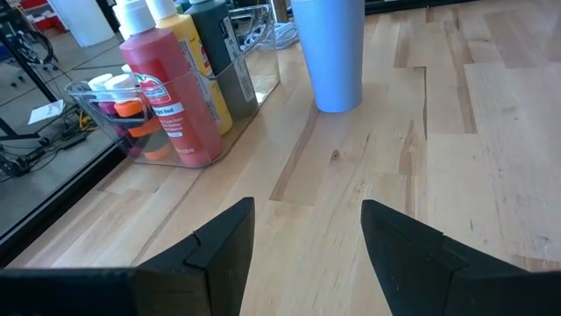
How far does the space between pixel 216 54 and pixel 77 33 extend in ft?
18.65

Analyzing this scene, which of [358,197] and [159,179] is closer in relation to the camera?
[358,197]

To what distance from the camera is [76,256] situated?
0.838 feet

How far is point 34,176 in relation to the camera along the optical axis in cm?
216.1

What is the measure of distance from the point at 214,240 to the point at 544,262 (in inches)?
8.01

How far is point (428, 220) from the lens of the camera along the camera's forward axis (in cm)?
20.6

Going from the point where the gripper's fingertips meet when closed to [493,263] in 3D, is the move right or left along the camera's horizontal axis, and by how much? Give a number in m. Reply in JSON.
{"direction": "right", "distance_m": 0.035}

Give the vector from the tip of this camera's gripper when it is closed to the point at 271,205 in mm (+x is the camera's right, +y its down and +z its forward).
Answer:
(-20, 21, 143)

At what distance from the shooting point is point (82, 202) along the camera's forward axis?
31.7cm

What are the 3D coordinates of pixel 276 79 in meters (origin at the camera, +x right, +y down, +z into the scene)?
(-0.010, -0.130, 0.453)

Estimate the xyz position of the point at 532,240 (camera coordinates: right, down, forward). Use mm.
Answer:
(159, 51, 179)

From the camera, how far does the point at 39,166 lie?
2.27 metres

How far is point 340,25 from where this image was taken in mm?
277

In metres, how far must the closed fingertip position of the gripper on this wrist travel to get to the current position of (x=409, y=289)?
0.04

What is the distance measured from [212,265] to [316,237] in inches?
6.43

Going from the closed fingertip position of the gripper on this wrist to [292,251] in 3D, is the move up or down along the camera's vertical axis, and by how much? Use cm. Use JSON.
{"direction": "down", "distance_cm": 4.9}

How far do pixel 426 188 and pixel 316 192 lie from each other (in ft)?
0.29

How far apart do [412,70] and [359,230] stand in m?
0.27

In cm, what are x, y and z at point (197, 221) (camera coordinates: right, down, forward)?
(-7.7, 5.5, 25.7)

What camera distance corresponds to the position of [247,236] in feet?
0.30

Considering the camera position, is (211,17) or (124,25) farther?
(211,17)

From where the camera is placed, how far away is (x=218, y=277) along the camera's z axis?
0.07 metres

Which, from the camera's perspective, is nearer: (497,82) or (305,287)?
(305,287)

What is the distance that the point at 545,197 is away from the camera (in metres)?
0.20

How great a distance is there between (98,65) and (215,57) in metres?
4.44

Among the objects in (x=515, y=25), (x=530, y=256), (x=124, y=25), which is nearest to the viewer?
(x=530, y=256)

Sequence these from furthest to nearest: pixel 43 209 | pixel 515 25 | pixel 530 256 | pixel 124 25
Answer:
pixel 515 25 > pixel 43 209 > pixel 124 25 > pixel 530 256
